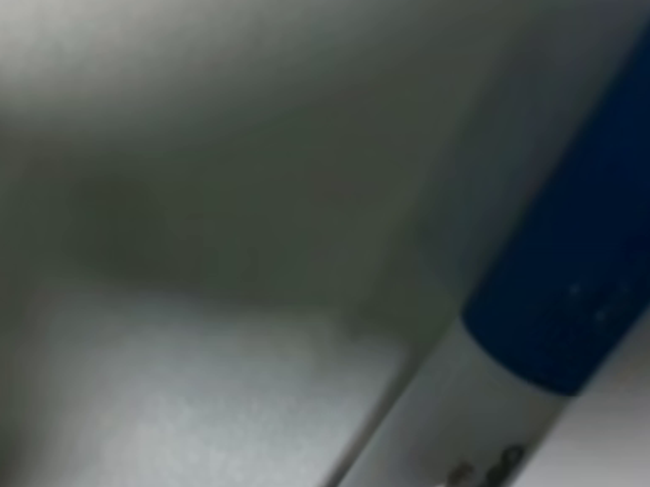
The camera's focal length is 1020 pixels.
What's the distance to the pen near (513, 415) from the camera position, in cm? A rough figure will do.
Its depth is about 10 cm.
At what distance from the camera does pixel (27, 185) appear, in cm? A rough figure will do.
It's about 10 cm away.
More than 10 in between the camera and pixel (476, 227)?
Nope.
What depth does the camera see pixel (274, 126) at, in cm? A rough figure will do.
Pixel (274, 126) sits about 10 cm away.
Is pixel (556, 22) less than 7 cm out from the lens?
Nope.
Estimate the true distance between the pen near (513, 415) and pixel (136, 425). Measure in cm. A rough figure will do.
Somewhere around 4 cm.
